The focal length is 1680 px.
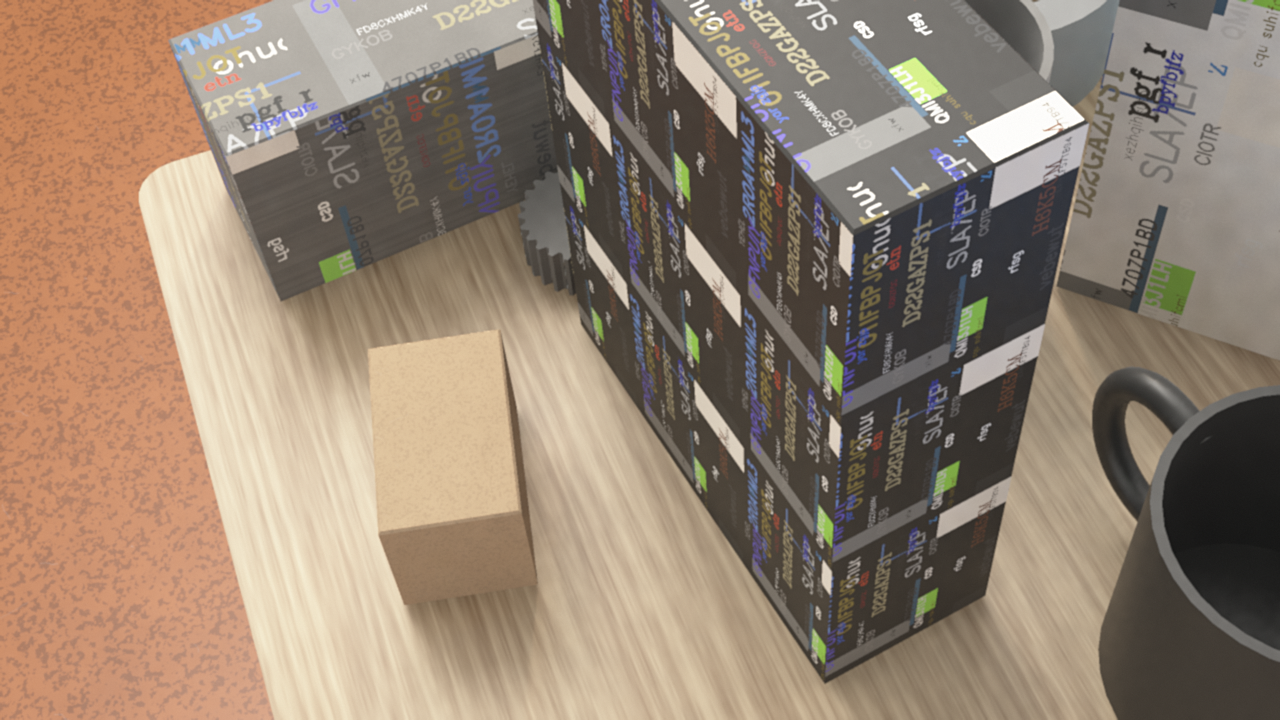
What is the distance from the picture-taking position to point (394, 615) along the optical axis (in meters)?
0.530

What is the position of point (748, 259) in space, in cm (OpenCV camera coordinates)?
(2.6, -2.4, 40.1)

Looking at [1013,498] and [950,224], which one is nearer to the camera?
[950,224]

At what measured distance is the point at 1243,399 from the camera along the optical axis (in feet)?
1.497

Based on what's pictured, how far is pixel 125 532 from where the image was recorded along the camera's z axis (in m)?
1.378

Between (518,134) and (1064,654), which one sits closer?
(1064,654)

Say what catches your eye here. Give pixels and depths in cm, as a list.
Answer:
- mug (1212, 546): 52.2 cm

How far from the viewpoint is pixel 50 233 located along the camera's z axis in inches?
62.06

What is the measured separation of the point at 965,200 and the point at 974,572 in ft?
0.600

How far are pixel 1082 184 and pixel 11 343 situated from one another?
3.897 feet

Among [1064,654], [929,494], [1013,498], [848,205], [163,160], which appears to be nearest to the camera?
[848,205]

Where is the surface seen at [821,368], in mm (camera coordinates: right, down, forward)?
(42, 2, 388)

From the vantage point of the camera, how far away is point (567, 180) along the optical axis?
52.2 centimetres

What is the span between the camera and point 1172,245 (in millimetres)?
547

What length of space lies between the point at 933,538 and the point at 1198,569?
10.4 cm

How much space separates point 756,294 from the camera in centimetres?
40.7

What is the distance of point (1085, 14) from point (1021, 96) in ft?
0.868

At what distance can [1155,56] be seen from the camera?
1.614 ft
